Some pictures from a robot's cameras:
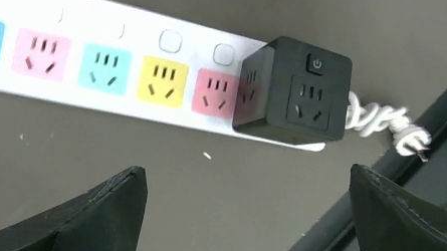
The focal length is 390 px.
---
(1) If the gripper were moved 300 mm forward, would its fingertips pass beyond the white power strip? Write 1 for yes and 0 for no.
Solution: 1
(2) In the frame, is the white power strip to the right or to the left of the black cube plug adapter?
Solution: left
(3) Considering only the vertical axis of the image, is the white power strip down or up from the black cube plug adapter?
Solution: up
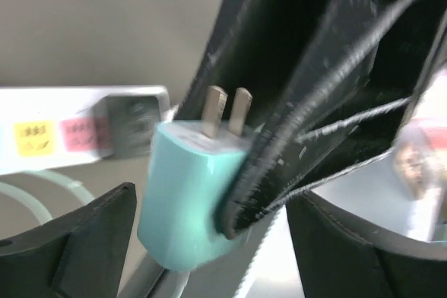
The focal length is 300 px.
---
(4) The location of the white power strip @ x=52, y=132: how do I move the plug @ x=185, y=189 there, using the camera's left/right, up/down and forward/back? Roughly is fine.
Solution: 147 mm to the left / 30 mm up / 206 mm forward
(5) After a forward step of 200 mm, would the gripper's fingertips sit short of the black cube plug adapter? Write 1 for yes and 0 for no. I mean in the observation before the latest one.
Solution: 0
